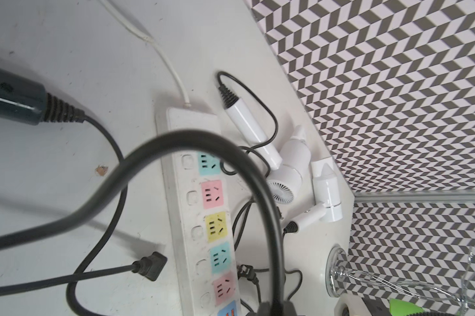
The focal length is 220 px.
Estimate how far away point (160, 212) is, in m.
0.28
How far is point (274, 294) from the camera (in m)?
0.09
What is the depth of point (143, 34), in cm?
26.9
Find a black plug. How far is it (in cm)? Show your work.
Location: (150, 265)
Edge pixels: (140, 259), (161, 270)
Apparent span = √((161 - 140)² + (270 - 259)²) = 24 px
Real span ≈ 2.6 cm
Distance = focal length · real span / apparent span = 220 · 2.6 / 24 = 23.8 cm
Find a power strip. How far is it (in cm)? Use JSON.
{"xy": [196, 188], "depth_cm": 29.1}
